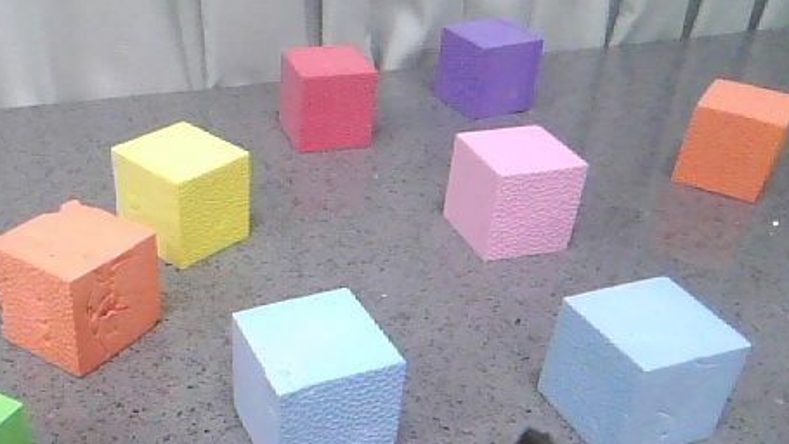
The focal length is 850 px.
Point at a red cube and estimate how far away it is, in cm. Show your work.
Position in the image: (328, 84)
Edges: (328, 45), (328, 150)
Apparent size = 150 - 45 = 105 px
Actual size: about 8.0 cm
Depth = focal length * actual size / apparent size = 850 * 8.0 / 105 = 64.8 cm
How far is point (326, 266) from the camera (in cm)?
53.2
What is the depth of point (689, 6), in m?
0.879
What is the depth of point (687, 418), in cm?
40.0
